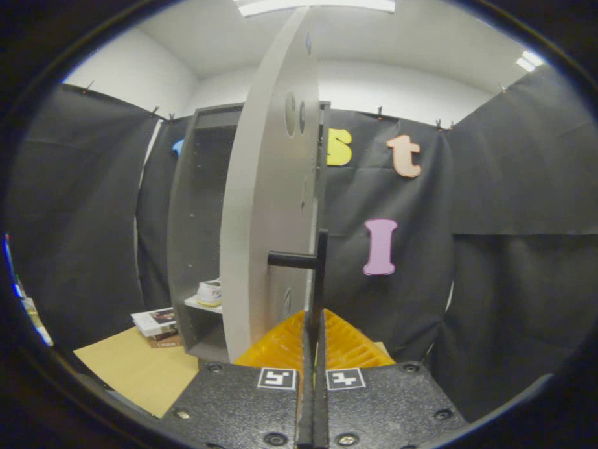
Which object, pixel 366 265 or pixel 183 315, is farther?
pixel 366 265

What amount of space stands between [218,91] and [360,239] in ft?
5.530

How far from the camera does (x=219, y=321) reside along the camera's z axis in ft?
2.300

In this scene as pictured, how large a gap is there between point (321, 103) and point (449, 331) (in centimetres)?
133.3

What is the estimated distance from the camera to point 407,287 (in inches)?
37.78

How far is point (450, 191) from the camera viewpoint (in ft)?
3.078

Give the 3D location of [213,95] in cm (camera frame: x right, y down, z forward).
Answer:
(-71.5, -121.7, 131.7)

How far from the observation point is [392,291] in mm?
970

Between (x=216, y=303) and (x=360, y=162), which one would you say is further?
(x=360, y=162)

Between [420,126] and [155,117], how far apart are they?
1677mm

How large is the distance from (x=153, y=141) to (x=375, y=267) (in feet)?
5.214

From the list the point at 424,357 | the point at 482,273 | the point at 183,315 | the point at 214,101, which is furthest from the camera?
the point at 214,101

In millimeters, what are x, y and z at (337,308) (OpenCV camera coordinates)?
(196, 494, 999)

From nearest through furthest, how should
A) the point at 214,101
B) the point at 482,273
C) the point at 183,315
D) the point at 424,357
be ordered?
the point at 183,315 < the point at 482,273 < the point at 424,357 < the point at 214,101

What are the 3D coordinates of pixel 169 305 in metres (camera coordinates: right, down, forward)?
(-0.756, 0.519, 0.969)

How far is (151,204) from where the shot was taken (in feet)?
3.330

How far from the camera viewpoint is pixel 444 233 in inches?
36.79

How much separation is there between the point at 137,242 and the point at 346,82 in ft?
5.949

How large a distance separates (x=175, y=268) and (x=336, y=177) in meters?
0.834

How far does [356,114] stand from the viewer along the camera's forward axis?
1023mm

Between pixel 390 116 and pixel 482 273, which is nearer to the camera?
pixel 482 273

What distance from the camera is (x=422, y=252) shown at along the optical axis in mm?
957

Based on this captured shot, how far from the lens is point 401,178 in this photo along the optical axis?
3.241 feet
